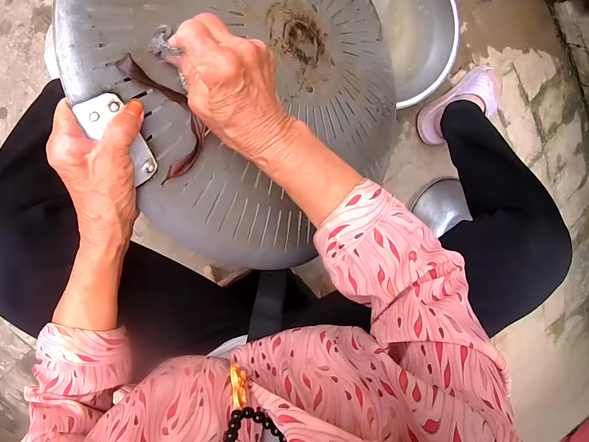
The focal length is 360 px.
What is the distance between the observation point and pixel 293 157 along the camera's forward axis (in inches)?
10.31

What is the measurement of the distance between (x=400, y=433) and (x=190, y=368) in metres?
0.17

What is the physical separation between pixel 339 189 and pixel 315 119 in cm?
14.0

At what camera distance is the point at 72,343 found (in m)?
0.23

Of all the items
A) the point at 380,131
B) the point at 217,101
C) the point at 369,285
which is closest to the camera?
the point at 217,101

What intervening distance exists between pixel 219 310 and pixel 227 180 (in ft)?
0.67

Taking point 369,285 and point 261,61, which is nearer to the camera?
point 261,61

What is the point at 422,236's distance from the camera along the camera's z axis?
0.27 meters

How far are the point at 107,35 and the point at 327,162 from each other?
19.5 cm

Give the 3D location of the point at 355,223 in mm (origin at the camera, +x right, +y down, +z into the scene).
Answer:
(47, 2, 270)

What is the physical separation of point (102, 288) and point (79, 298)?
0.074 ft

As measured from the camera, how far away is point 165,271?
1.285ft

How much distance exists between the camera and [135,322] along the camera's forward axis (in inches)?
14.37

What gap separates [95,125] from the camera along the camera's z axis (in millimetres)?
217

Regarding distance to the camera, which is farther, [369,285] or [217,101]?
[369,285]

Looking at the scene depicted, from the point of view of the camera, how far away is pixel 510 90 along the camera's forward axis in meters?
0.67

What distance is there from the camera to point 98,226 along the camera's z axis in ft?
0.71

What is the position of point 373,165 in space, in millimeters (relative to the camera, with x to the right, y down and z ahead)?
(114, -78, 493)

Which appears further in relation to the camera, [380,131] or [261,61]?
[380,131]

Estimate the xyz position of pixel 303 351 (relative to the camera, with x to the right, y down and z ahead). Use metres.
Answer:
(0.010, 0.104, 0.274)

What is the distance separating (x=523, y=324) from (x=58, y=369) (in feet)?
4.25

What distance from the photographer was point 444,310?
0.24 m

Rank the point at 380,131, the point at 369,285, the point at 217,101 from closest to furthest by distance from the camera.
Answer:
the point at 217,101 < the point at 369,285 < the point at 380,131
